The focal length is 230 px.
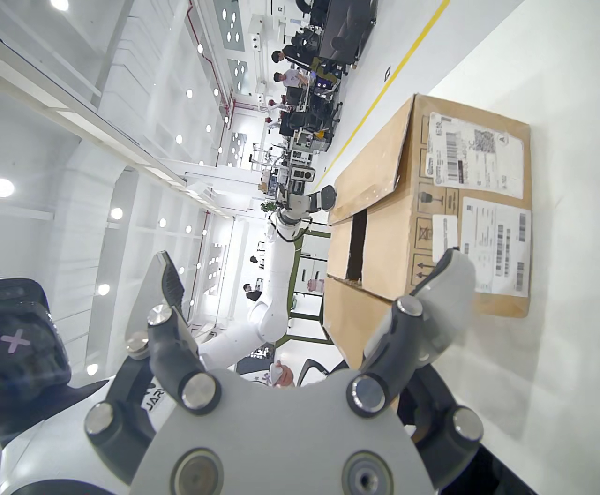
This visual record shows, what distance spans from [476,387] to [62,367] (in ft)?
2.19

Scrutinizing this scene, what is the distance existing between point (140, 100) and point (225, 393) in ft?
19.69

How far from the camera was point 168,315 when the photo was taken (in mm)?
78

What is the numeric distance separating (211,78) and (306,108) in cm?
380.3

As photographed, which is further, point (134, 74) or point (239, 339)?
point (134, 74)

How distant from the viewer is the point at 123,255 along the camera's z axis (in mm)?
4691

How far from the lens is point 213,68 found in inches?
237.11

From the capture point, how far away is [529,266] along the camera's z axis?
0.763 ft

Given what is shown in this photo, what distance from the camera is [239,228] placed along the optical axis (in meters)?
7.39

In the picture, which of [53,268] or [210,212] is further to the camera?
[210,212]

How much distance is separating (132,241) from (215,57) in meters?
5.26

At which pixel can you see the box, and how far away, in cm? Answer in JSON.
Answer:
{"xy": [375, 211], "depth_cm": 30.1}

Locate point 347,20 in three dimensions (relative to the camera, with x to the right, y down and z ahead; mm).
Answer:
(716, -2791, 2710)

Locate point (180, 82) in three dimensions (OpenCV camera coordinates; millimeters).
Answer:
(-2716, -3735, 5257)

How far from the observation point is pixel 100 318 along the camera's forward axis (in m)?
4.52

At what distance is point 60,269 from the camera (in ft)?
11.68

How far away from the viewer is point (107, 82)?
144.76 inches

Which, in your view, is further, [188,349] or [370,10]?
[370,10]
